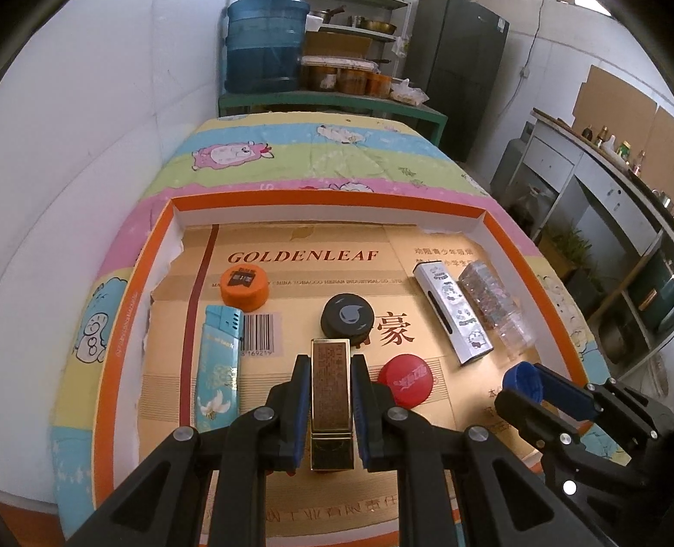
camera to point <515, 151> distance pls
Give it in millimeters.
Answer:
1209 mm
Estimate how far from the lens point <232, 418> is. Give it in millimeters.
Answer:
101 mm
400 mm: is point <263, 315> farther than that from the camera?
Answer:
nope
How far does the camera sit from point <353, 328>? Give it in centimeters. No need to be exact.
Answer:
14 cm
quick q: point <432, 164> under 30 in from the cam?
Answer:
yep
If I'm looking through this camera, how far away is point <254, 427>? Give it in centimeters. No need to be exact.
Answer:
7 cm
